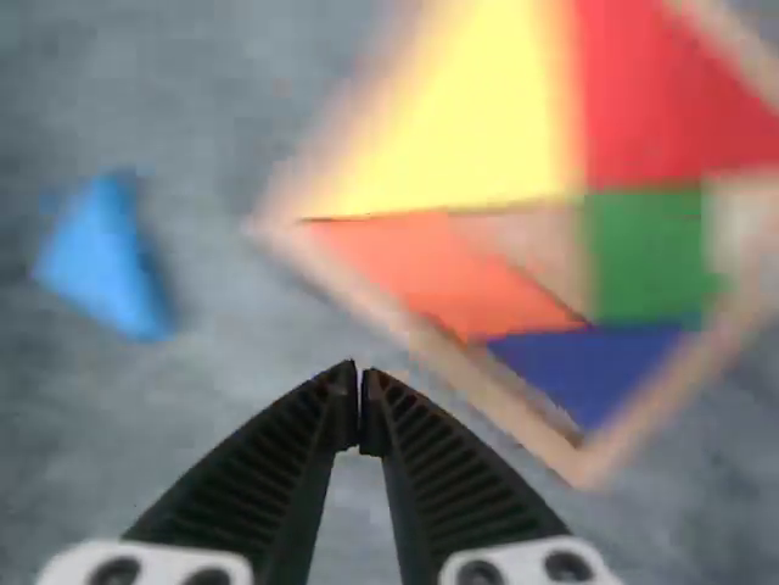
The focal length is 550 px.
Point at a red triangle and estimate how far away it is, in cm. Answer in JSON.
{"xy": [657, 87], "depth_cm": 14.4}
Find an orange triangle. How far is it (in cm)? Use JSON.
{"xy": [452, 274], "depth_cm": 15.4}
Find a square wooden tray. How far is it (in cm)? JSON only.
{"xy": [586, 461], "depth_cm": 17.0}
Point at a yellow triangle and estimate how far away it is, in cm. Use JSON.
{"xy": [475, 134], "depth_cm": 14.5}
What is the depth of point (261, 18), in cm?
15.2
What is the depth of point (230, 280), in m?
0.164
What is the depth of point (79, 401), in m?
0.173
